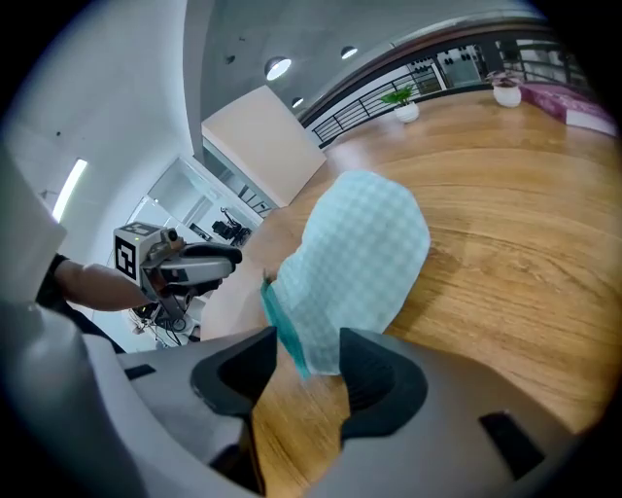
Query: Compared with the surface at (228,342), is the surface at (210,336) closer to the camera?
Result: No
Query: Compared with the surface at (254,225), is the surface at (264,123) closer to the camera?
Result: Yes
Query: Compared with the surface at (445,212), is the surface at (283,157) closer to the camera?
Result: No
Query: Tell me the distance between the camera and the surface at (248,246).
Result: 0.435 m
Query: How far would I have to move to get from the surface at (228,342) to the surface at (254,225) in a straight line?
Result: 3.353 m
